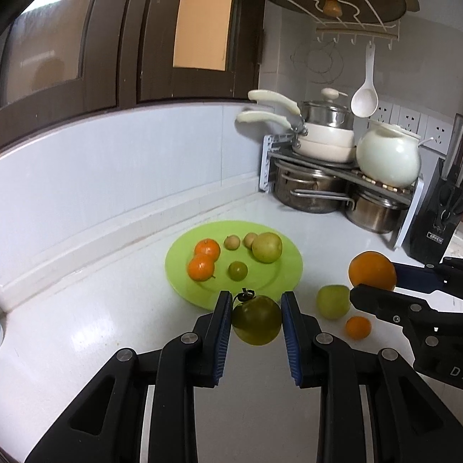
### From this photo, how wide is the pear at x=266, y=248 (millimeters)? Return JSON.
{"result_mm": 48}

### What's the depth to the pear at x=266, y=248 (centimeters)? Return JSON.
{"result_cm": 33.7}

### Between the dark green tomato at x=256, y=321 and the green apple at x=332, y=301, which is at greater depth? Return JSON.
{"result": "green apple"}

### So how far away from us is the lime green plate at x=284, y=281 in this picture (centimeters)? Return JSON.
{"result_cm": 31.4}

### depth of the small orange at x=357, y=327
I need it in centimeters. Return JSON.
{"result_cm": 24.0}

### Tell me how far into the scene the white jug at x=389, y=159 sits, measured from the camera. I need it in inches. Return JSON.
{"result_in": 13.7}

